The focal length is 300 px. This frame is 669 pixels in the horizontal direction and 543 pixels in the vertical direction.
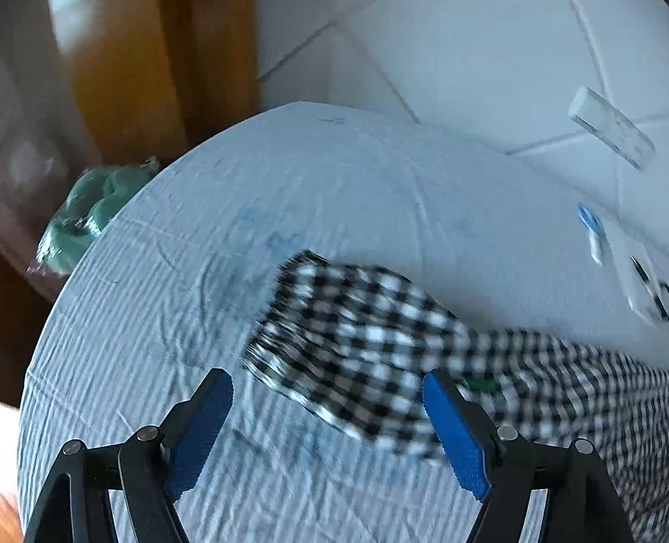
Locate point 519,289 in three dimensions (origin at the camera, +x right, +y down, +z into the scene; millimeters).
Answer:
(212, 17, 291)

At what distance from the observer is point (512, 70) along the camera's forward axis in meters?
0.397

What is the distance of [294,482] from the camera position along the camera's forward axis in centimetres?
17.9

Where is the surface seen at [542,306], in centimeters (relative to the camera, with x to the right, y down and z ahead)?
(24.3, 3.8, 28.2)

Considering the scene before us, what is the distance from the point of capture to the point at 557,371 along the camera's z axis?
8.41 inches

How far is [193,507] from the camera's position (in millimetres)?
155

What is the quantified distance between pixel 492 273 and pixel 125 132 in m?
0.767

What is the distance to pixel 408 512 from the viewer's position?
0.559 ft

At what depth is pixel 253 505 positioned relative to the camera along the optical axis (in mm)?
165

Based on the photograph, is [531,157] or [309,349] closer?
[309,349]

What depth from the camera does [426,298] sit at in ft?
0.790

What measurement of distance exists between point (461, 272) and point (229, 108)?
1.775ft

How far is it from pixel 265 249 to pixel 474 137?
53.2cm

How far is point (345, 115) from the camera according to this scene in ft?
1.428

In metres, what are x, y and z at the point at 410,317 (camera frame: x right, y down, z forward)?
(0.062, 0.038, 0.236)

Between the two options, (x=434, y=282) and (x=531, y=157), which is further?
(x=531, y=157)

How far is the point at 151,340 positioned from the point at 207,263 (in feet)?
0.297

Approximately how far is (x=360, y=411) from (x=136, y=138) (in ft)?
2.326

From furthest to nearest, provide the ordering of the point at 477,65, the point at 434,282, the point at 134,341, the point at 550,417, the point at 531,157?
the point at 531,157 → the point at 477,65 → the point at 434,282 → the point at 134,341 → the point at 550,417

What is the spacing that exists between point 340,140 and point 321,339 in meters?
0.290

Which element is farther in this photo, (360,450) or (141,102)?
(141,102)

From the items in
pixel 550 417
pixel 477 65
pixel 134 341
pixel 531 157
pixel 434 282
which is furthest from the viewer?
pixel 531 157

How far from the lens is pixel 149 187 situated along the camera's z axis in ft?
1.038
